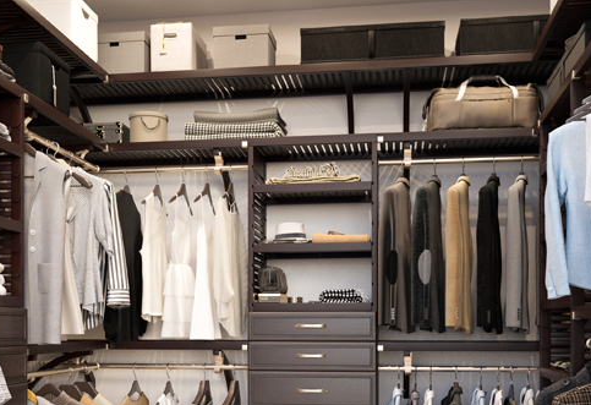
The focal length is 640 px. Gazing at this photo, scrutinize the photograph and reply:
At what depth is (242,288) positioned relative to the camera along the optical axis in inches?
143

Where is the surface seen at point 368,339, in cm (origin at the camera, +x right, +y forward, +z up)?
(37, 319, -70)

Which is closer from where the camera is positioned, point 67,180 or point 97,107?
point 67,180

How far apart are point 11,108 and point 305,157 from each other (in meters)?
1.57

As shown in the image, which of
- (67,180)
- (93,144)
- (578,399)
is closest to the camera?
(578,399)

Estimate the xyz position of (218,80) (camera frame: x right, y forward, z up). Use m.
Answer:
(-0.43, 3.73, 0.68)

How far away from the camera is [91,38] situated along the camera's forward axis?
3.61 meters

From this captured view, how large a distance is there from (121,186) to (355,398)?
1999mm

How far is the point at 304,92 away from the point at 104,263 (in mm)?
1534

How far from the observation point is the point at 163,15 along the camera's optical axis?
4205 millimetres

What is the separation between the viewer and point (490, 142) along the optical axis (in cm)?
342

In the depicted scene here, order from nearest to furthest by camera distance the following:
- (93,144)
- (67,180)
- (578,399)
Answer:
(578,399)
(67,180)
(93,144)

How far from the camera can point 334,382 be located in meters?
3.17

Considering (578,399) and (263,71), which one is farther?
(263,71)

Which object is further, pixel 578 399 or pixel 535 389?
pixel 535 389

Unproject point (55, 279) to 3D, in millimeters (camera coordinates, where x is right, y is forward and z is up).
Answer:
(-1061, 2922, -349)

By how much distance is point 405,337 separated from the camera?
3574 millimetres

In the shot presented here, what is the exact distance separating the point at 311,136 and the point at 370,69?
47 cm

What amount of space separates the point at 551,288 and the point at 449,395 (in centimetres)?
110

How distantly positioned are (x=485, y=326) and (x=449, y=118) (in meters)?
1.09

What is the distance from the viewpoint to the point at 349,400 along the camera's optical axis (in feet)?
10.3

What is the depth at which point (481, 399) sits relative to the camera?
9.96 ft

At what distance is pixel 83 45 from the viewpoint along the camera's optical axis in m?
3.52
